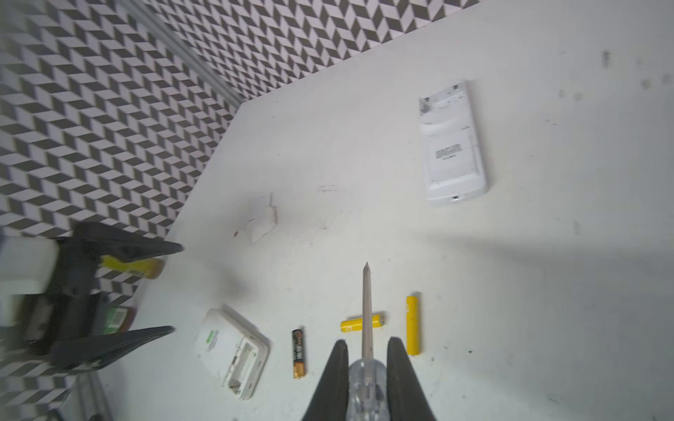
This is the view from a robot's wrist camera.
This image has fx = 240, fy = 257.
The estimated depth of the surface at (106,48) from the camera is 21 in.
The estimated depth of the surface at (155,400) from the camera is 13 in.
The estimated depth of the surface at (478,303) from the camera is 7 in.
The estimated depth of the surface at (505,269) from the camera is 7 in.
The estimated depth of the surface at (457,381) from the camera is 7 in.
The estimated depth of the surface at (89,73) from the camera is 20 in.
